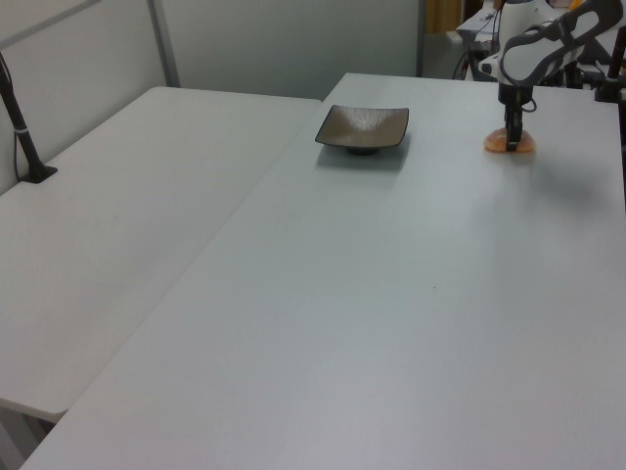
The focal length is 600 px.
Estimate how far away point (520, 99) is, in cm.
134.0
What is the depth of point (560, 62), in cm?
117.8
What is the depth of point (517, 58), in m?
1.159
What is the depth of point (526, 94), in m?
1.335
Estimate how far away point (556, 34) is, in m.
1.090
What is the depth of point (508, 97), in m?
1.346
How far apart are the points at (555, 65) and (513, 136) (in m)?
0.249
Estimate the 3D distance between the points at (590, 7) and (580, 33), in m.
0.047
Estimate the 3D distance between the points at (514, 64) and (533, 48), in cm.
4.7
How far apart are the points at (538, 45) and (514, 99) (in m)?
0.226
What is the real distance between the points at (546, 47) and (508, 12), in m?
0.163
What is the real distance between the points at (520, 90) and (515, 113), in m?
0.056
